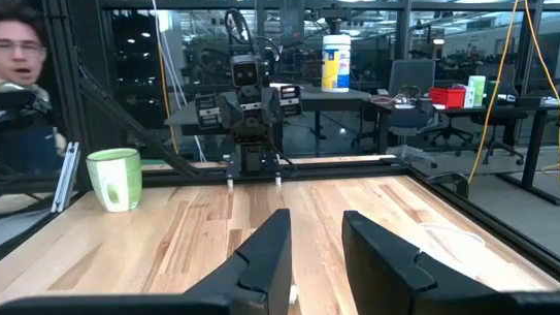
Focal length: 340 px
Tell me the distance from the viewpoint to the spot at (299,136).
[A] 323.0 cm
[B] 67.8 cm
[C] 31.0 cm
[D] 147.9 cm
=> [A] 323.0 cm
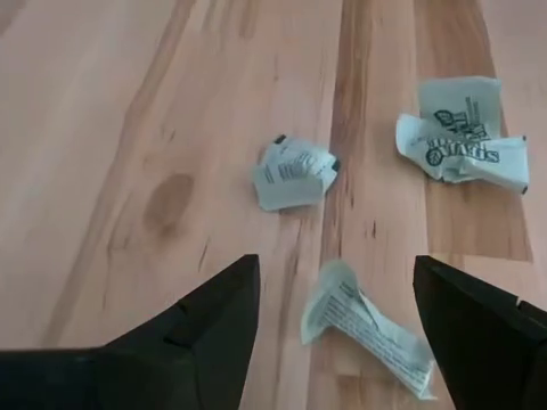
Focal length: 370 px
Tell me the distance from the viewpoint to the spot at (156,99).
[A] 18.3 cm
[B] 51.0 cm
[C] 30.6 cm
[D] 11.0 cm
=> [A] 18.3 cm
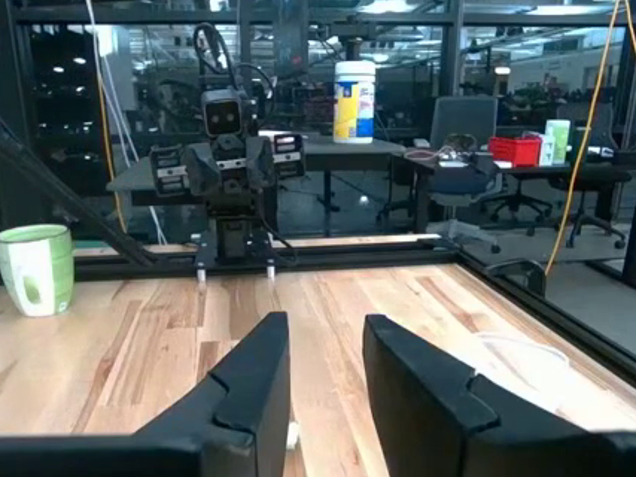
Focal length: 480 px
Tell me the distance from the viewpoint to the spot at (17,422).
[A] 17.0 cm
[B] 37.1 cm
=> [B] 37.1 cm
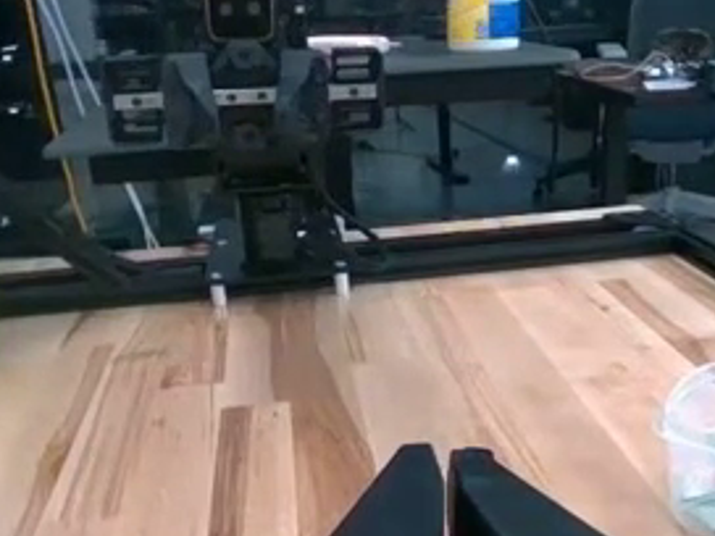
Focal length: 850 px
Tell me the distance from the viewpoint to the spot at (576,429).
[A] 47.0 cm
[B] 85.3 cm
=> [A] 47.0 cm
